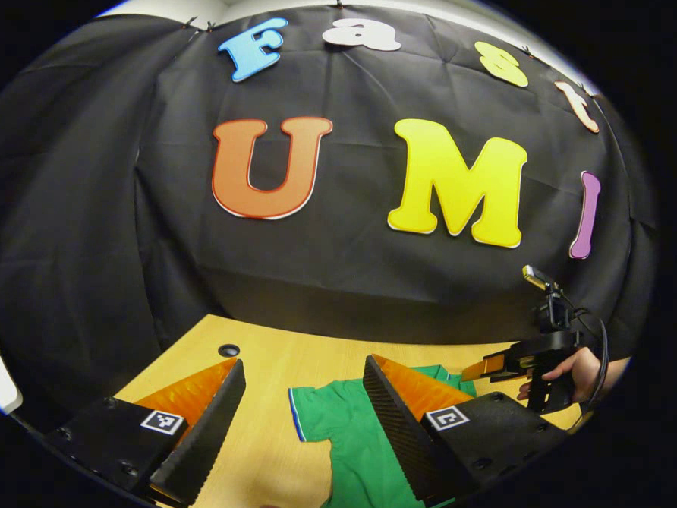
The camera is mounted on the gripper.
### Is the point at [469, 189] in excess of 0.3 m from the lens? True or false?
true

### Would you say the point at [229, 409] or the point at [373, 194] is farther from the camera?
the point at [373, 194]

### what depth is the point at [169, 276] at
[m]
0.592 m

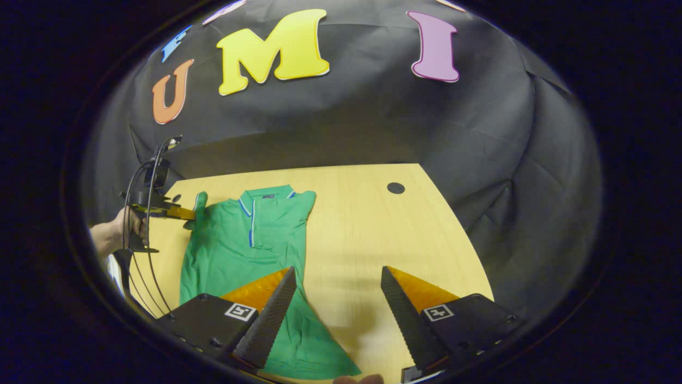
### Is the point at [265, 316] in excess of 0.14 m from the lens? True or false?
false

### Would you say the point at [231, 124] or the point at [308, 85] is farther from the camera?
the point at [231, 124]

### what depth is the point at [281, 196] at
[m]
0.473 m

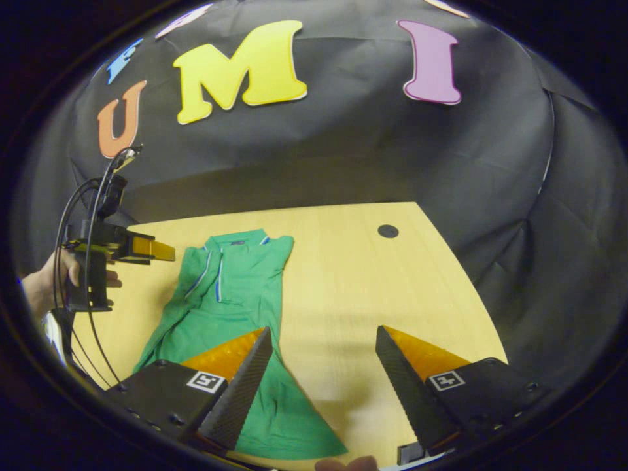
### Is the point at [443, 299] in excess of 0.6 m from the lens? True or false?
false

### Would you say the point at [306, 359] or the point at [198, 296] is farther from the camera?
the point at [198, 296]

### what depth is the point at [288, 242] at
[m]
0.481 m

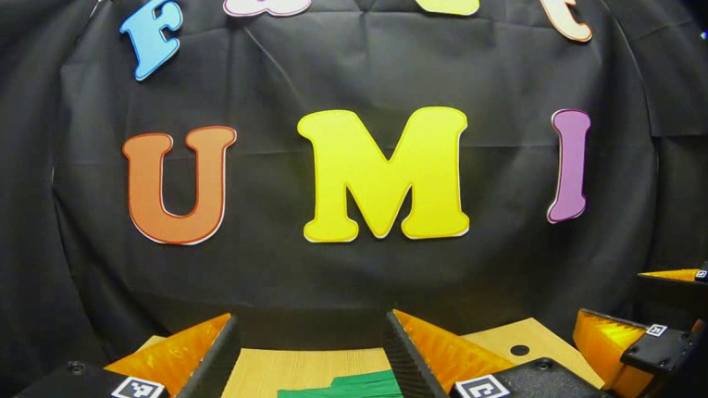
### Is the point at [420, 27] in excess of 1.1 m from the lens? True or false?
false

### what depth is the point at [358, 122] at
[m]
0.579 m

